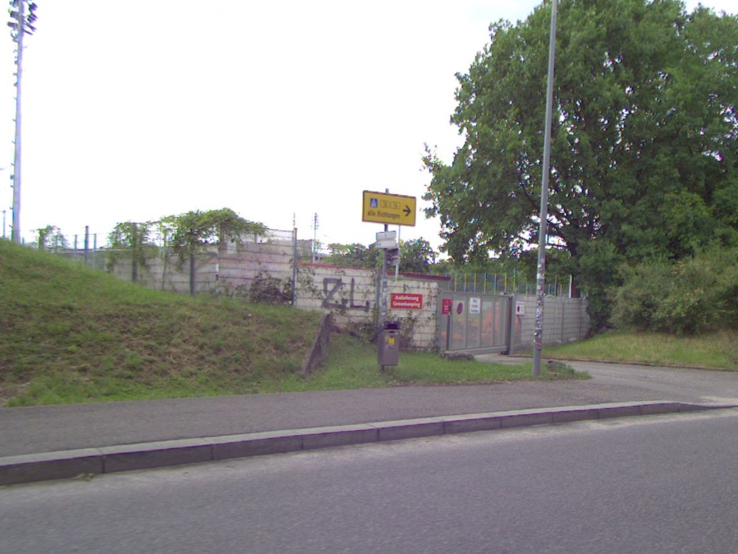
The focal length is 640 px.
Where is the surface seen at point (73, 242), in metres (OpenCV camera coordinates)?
(-8.51, -0.96, 18.47)

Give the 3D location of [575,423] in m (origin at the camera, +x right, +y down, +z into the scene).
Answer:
(2.91, 1.99, 8.96)

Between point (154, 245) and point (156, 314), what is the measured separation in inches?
172

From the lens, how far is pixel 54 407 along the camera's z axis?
7678 millimetres

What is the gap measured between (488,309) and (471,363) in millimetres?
6854

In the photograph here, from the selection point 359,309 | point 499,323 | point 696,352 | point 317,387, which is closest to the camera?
point 317,387

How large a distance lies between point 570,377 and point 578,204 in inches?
667

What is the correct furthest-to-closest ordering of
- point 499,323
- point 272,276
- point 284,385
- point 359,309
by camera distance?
1. point 499,323
2. point 359,309
3. point 272,276
4. point 284,385

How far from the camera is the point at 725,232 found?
27238 mm

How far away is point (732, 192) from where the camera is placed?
92.2ft

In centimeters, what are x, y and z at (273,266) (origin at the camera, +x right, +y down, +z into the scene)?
(-229, -24, 1538)

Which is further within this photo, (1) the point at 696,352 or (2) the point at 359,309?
(1) the point at 696,352

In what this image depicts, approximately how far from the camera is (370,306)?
56.0 feet

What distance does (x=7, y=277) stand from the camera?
38.3 ft

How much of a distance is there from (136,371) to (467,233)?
28.7m

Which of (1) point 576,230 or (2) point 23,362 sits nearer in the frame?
(2) point 23,362

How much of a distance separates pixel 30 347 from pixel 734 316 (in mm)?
21034

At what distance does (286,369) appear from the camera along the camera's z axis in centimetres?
1206

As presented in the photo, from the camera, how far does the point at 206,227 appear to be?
14.3 meters

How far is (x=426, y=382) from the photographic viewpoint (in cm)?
1168

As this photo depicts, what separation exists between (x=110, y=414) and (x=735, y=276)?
66.7 feet

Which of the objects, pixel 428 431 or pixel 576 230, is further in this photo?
pixel 576 230

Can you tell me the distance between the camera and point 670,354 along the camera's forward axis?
1977cm
